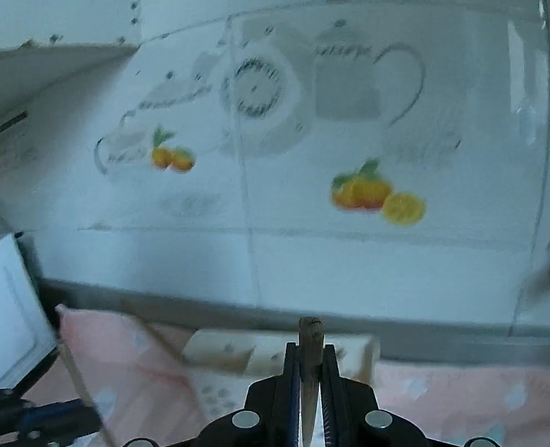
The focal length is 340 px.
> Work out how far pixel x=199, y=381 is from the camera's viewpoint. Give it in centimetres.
It's 31.3 cm away.
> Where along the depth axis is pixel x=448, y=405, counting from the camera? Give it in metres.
Pixel x=448, y=405 sits about 0.348 m away.
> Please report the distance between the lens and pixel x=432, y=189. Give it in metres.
About 0.319 m from the camera.
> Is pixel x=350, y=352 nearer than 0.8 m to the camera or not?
Yes
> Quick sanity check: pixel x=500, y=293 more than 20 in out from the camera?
No
